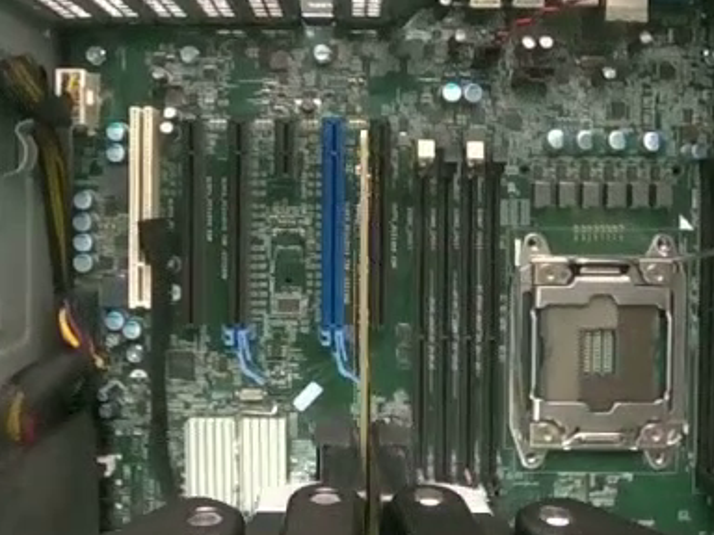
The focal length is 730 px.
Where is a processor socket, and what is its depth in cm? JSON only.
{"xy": [597, 326], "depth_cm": 32.0}
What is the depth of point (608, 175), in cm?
32.2
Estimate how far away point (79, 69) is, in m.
0.305
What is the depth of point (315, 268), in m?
0.326
